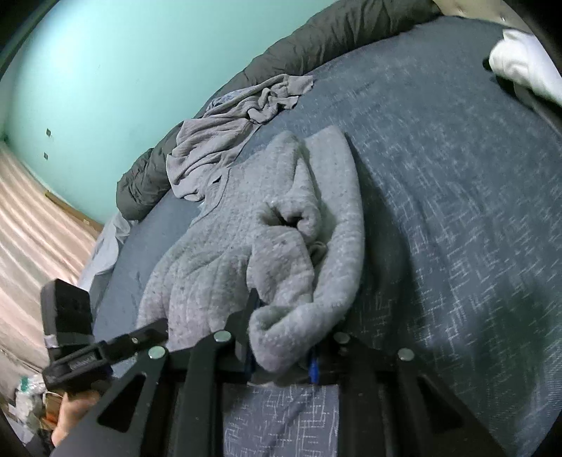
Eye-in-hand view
Operator: From the camera, how far is the crumpled lighter grey cloth near column 225, row 137? No need to be exact. Tell me briefly.
Robot: About 0.54 m.
Operator: From the camera, how far is the surface at column 155, row 315? No need to be exact. Tell me briefly.
Robot: About 0.16 m.
Operator: From the camera, how far is the surface at column 385, row 140? No need to be exact. Tell me briefly.
Robot: About 0.21 m.
